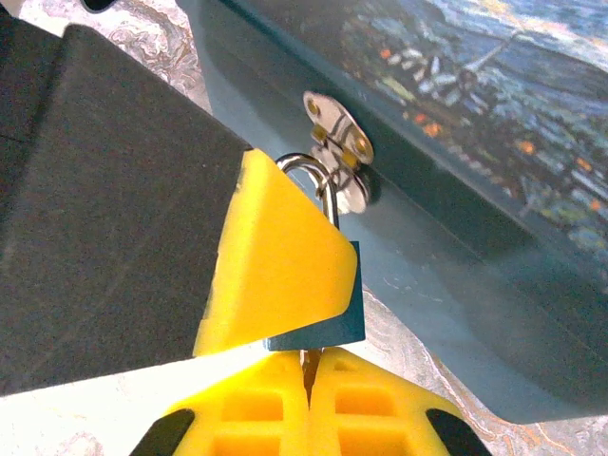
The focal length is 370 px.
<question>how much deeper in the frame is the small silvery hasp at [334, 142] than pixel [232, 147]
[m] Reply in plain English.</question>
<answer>Roughly 0.038m.</answer>
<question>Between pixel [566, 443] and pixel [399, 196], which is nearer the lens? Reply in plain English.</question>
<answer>Pixel [399, 196] sits closer.</answer>
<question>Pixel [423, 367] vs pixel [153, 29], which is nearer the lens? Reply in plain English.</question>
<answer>It's pixel [423, 367].</answer>
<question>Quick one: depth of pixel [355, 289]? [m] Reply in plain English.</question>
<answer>Approximately 0.088m.</answer>
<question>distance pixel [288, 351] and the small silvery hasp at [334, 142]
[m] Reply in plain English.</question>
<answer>Approximately 0.055m.</answer>
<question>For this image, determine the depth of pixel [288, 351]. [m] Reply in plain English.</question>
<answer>Roughly 0.089m.</answer>
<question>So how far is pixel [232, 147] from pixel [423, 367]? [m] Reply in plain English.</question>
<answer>Close to 0.144m.</answer>
